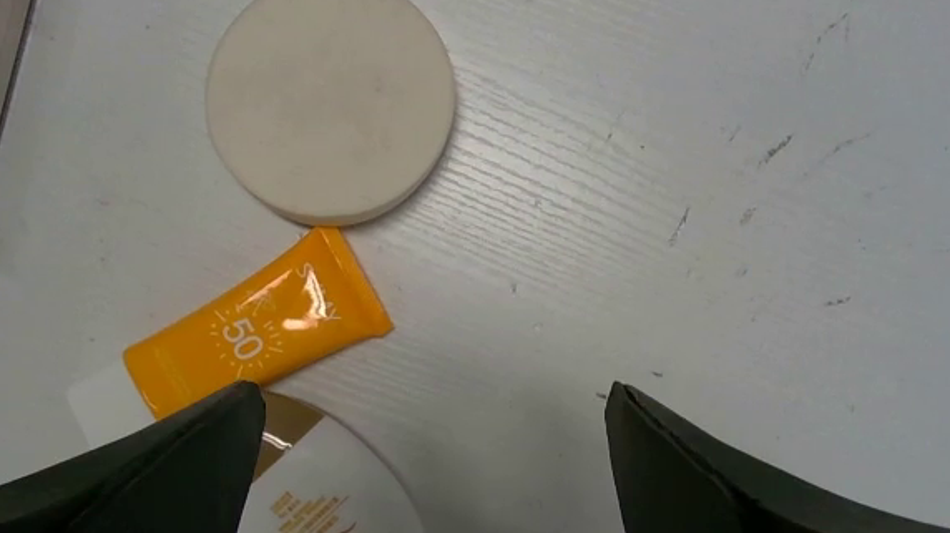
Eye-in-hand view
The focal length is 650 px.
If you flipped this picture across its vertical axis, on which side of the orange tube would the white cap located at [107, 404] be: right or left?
right
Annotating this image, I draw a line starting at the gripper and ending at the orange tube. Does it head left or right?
left
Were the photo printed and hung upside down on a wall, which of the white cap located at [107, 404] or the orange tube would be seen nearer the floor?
the orange tube
